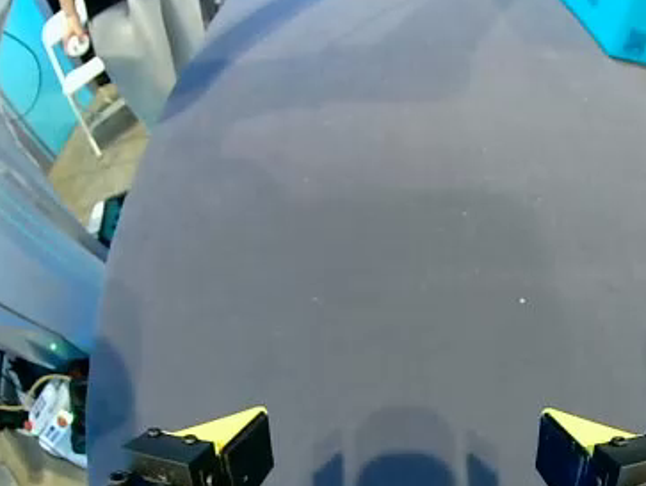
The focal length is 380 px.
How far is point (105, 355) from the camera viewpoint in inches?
12.18

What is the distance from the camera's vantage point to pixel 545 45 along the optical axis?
16.02 inches

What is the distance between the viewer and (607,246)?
25.5 cm

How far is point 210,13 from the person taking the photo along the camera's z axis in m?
2.009

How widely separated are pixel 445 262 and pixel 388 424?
0.431 feet

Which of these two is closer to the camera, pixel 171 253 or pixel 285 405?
pixel 285 405

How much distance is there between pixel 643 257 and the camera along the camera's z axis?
241mm

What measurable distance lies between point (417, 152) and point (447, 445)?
25.8cm

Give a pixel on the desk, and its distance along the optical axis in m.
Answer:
(433, 162), 0.331 m

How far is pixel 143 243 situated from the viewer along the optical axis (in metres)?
0.362

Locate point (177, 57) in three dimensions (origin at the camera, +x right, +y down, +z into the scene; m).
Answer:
(-0.483, -0.575, 1.014)

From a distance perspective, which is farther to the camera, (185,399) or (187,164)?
(187,164)

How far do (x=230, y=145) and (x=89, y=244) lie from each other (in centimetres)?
48.3

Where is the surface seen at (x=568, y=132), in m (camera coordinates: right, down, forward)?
(0.250, -0.125, 0.322)

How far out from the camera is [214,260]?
330 millimetres

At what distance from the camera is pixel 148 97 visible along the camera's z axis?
38.06 inches

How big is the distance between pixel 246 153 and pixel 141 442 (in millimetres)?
343

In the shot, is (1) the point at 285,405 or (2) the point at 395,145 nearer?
(1) the point at 285,405
